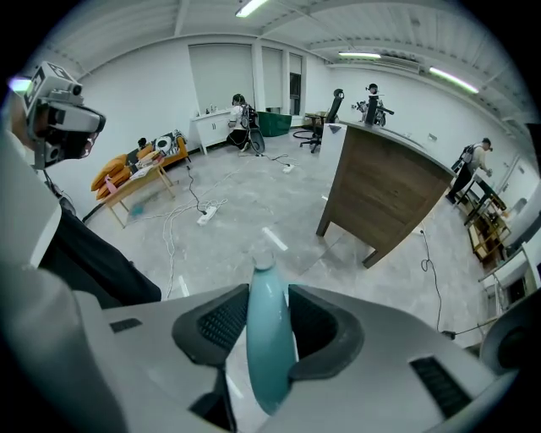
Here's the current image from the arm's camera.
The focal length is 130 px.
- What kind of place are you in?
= You are in a large indoor room with white walls and a shiny gray floor.
- Nearer to camera: the brown wooden desk seen at (x=380, y=190), or the surface at (x=202, y=160)?
= brown wooden desk seen at (x=380, y=190)
- The surface at (x=229, y=139): more than 1 meter from the lens or not?
= Yes.
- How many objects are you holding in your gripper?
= One
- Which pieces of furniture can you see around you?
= A wooden desk, an office chair, a low wooden table, an orange sofa and a white cabinet
